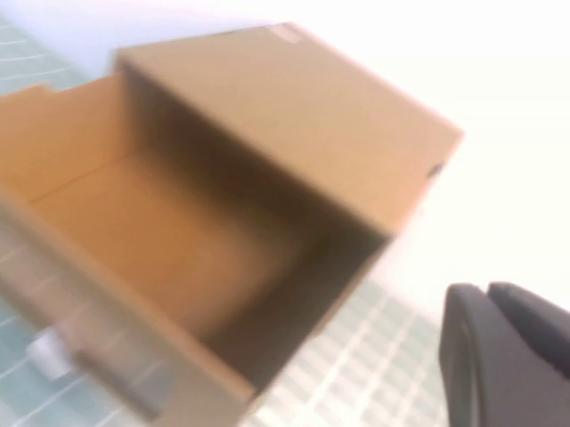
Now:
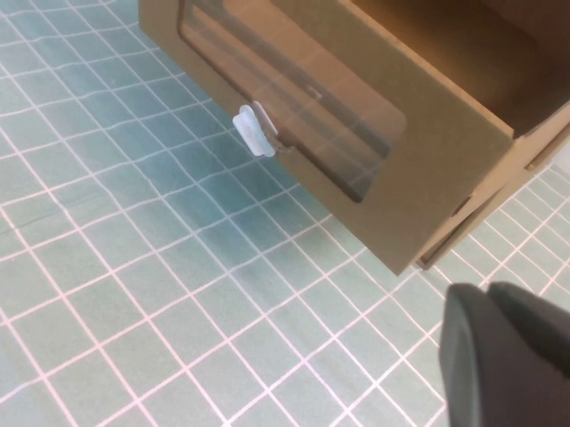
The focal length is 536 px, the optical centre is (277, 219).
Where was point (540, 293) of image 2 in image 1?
[352, 414]
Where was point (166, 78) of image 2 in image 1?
out of view
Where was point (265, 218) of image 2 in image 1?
[91, 389]
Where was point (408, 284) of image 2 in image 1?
out of view
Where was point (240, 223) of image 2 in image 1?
[64, 401]
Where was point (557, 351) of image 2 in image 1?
on the gripper
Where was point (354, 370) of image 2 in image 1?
out of view
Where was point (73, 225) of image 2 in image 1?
out of view
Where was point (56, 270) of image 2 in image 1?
out of view
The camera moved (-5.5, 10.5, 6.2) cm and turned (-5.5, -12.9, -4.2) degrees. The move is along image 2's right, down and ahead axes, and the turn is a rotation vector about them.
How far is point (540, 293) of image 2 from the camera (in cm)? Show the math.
Match in image 1: (352, 414)
Lens distortion: small
With the camera's turn undone = (352, 414) rotated by (5.5, 12.9, 4.2) degrees = (463, 376)
Parallax in y = 376 - 293 = 83 px
Pixels from centre = 376 - 219 = 157 px
Depth = (focal length × move down - pixels from centre × move ahead) / parallax = (536 × 10.5 - 157 × 6.2) / 83 = (5628 - 973.4) / 83 = 4654.6 / 83 = 56.1 cm
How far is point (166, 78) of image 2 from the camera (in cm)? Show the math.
Match in image 1: out of view, so can't triangulate
Depth by eye ≈ 59.8 cm
